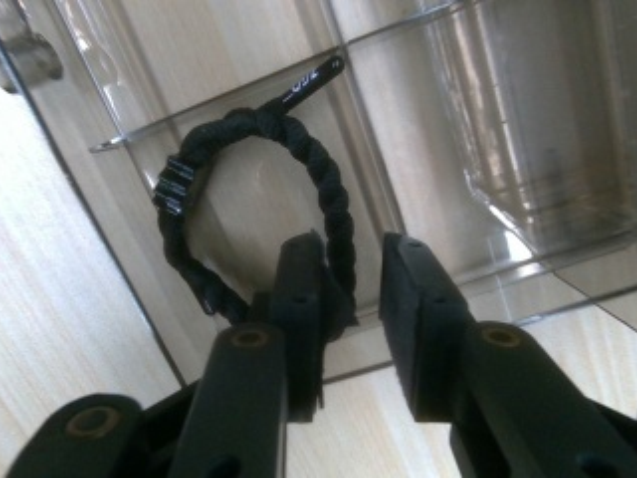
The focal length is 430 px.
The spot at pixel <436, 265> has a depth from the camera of 8.4 centimetres.
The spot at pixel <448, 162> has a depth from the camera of 12.4 centimetres.
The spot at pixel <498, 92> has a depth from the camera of 11.9 centimetres.
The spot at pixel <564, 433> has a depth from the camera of 5.2 centimetres.
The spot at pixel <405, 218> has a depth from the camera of 12.8 centimetres.
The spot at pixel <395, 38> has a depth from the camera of 11.4 centimetres.
